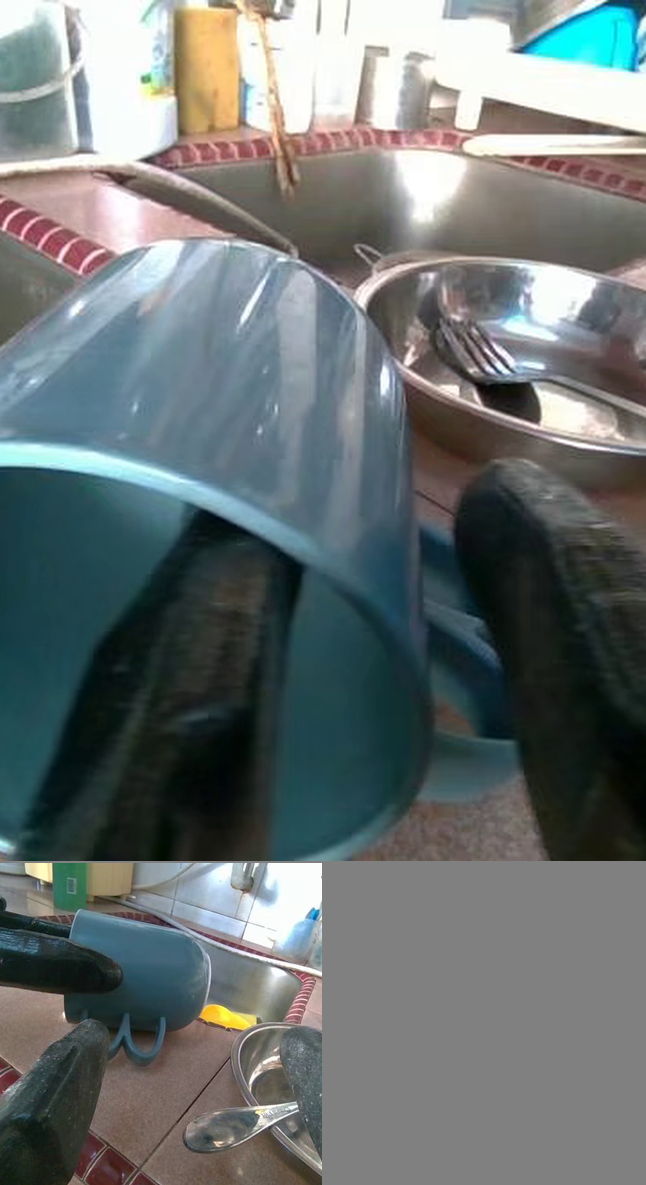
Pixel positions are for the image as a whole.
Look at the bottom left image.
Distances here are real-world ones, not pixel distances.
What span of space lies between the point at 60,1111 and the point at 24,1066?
0.124 metres

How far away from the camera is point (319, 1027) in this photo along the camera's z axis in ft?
0.948

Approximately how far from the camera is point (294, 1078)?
9.3 centimetres

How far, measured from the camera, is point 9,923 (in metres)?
0.168

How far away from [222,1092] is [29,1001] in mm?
171

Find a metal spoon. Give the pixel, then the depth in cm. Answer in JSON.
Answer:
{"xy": [234, 1124], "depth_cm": 10.8}

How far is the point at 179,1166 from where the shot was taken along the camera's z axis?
0.425 ft

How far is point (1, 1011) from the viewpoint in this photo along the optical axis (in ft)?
0.698

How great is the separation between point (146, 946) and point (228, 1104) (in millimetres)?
111

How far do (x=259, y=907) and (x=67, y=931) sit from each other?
1.661 ft

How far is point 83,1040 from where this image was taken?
81 millimetres

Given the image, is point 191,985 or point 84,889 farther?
point 84,889

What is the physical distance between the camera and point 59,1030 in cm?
20.4

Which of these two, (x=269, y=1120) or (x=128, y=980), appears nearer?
(x=269, y=1120)

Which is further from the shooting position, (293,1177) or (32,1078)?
(293,1177)

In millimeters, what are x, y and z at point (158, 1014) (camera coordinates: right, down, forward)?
(-1, -7, 183)

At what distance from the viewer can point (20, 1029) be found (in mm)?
198

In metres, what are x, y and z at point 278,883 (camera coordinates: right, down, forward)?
(0.234, -0.280, 0.528)
